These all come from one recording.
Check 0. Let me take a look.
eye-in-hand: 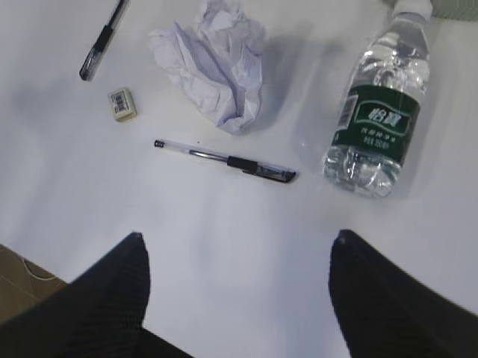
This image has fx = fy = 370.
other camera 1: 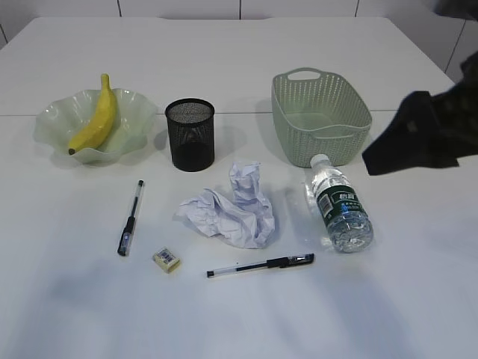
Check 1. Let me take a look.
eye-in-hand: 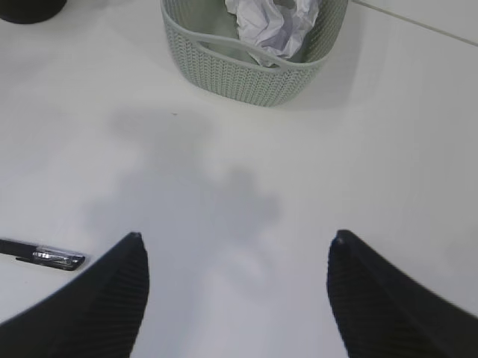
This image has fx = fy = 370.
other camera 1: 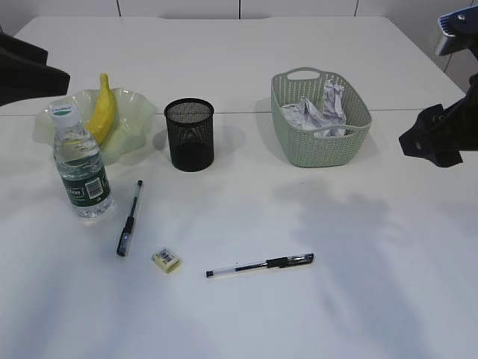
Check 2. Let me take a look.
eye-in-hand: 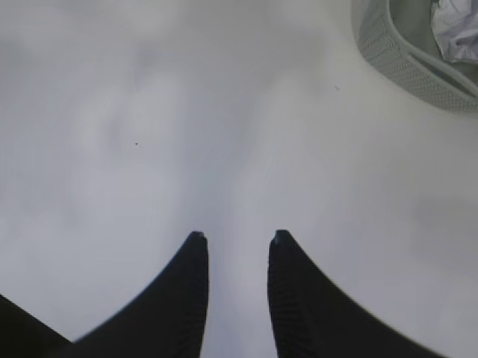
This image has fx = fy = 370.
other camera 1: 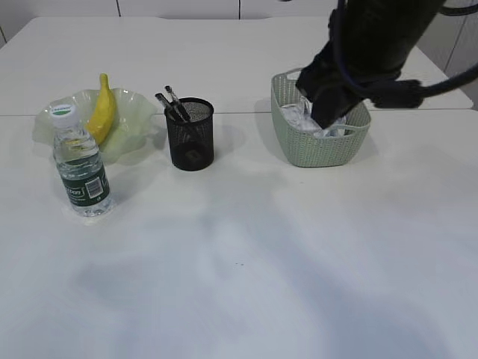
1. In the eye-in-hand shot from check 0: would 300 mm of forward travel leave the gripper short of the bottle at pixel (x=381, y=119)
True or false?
false
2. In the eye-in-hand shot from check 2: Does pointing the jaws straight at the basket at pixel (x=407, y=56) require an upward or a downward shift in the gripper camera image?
up
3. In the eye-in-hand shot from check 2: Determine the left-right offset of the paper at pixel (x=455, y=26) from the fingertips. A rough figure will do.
right by 202 mm
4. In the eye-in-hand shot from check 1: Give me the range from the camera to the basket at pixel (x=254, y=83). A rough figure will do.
about 325 mm
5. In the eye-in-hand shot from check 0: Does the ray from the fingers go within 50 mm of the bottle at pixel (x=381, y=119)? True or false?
false
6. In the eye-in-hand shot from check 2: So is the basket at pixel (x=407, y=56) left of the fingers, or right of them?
right
